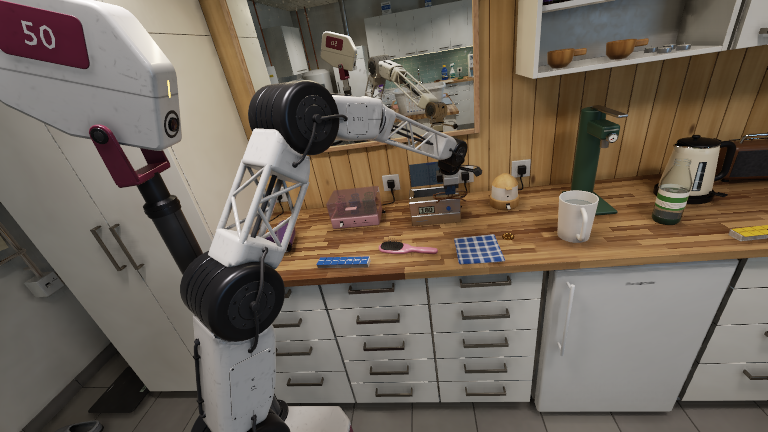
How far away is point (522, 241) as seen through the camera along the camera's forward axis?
1.154m

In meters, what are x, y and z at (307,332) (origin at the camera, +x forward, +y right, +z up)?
(1.332, -0.322, -0.491)

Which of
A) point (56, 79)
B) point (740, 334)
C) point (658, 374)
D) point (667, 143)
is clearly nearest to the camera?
point (56, 79)

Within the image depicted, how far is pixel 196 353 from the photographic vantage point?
56.6cm

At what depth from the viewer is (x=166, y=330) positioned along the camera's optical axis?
151.4cm

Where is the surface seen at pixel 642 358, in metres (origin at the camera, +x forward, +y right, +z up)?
(1.222, 0.999, -0.551)

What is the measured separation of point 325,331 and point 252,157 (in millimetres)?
959

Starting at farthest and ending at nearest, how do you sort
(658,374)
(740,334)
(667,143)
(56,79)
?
(667,143), (658,374), (740,334), (56,79)

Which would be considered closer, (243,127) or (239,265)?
(239,265)

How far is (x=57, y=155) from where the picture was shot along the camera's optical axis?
3.650 ft

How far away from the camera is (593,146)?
122.9 centimetres

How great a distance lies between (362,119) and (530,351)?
3.774 ft

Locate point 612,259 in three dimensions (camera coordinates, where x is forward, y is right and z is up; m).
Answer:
(1.002, 0.725, -0.138)

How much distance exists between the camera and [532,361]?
1299 millimetres

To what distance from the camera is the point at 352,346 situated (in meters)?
1.349

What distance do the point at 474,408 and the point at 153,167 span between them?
164.3 centimetres

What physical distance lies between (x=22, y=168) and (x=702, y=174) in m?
2.483

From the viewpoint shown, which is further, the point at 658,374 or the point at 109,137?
the point at 658,374

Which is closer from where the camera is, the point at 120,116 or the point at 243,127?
the point at 120,116

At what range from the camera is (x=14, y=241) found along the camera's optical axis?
1691mm

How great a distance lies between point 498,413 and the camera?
1.496 m

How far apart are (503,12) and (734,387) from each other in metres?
1.753

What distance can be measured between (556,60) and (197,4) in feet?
4.617
